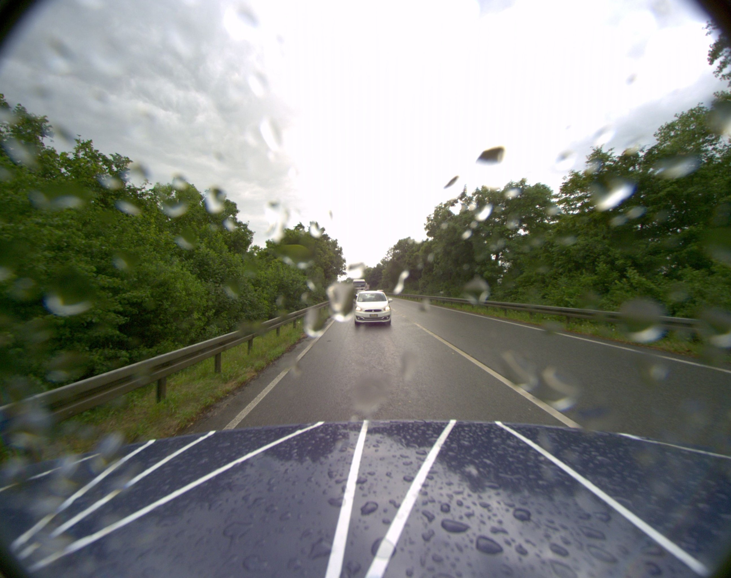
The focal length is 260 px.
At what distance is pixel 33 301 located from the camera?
9.84 feet

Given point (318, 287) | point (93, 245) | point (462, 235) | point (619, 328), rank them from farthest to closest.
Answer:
point (318, 287) → point (462, 235) → point (619, 328) → point (93, 245)

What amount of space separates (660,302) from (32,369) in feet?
45.8

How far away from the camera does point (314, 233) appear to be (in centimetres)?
3657

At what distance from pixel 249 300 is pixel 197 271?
2068mm

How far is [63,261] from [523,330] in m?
12.4

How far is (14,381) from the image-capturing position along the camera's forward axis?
10.2 ft

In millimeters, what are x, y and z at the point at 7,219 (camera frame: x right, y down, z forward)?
(-4679, -942, 3344)

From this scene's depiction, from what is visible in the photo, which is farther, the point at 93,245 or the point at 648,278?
the point at 648,278

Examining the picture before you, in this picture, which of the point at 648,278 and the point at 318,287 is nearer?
the point at 648,278

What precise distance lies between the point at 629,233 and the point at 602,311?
5769 millimetres

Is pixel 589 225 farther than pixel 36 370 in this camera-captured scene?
Yes

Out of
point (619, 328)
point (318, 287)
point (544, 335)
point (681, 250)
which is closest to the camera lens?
point (619, 328)

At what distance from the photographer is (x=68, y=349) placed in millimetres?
3727

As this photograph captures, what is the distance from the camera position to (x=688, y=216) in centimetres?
983

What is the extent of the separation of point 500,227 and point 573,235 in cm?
543

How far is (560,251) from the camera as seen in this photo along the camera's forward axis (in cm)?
1400

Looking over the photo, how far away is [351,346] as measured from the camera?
7.61 meters

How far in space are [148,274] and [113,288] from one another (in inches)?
45.3

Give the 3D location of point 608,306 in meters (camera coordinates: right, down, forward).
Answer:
(9.06, 0.57, 9.64)

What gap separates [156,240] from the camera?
7923mm

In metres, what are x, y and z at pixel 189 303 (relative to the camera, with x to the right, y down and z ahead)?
(-4.39, 0.29, 6.34)

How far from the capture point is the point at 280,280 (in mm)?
12911
